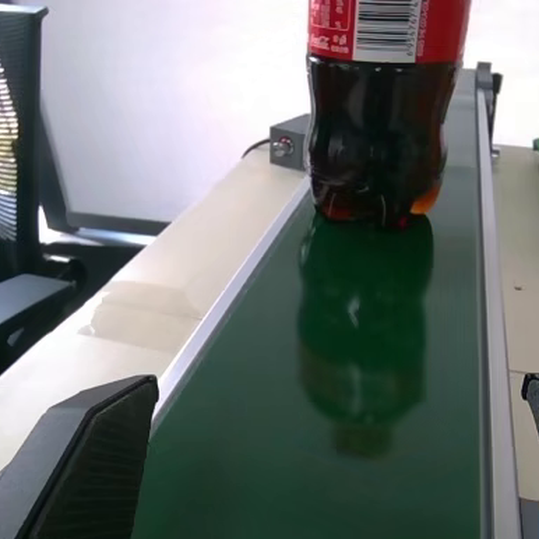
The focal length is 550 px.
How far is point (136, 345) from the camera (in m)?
0.290
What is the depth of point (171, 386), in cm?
14.6
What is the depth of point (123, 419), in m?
0.084
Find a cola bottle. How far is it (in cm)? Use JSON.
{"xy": [383, 56], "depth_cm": 19.0}
